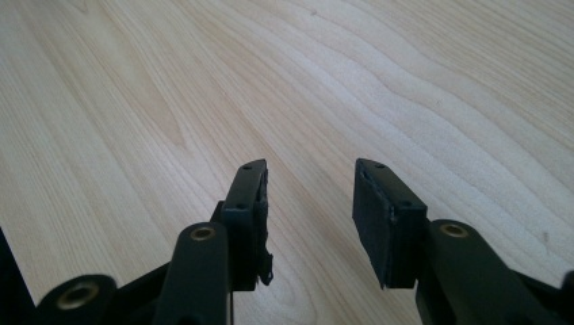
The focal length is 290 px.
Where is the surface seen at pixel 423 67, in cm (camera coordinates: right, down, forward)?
(7.4, -5.2, 15.7)

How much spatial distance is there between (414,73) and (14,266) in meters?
0.26

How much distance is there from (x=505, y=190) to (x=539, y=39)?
8.2 centimetres

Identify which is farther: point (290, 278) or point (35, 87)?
point (35, 87)

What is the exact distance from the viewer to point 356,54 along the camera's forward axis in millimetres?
166

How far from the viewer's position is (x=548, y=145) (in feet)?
0.45

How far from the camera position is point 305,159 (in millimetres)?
156

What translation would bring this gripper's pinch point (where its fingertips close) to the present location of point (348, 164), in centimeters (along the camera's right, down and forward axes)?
(2.3, -0.8, 3.9)

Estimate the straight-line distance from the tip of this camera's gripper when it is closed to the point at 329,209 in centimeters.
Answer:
4.0

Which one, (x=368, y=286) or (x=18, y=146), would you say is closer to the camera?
(x=368, y=286)

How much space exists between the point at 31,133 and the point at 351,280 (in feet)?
0.72

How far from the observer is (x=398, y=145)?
149 millimetres

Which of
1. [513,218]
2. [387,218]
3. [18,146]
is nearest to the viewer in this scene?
[387,218]

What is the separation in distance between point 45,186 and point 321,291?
17.8 cm

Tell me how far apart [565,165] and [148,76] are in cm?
23.0

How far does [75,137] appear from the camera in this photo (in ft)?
0.61

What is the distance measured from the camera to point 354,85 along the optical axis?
0.530 ft

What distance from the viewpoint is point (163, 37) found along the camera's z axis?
194 millimetres

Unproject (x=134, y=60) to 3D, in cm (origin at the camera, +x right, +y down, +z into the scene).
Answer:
(-10.0, -6.8, 19.3)

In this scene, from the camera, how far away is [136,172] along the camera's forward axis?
171mm

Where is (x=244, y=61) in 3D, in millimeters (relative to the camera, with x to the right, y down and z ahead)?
(-25, -62, 178)

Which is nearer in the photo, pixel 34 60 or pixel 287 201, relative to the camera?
pixel 287 201

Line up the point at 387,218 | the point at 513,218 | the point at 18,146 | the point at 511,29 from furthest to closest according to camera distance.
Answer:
the point at 18,146, the point at 511,29, the point at 513,218, the point at 387,218

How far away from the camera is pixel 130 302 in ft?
0.20

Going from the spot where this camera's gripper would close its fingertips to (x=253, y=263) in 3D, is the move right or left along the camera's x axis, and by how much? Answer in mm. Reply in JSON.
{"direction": "left", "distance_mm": 17}

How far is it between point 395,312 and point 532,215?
0.245 feet

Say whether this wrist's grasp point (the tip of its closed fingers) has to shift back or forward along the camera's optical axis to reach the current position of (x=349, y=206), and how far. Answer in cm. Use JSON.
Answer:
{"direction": "forward", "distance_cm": 3.3}
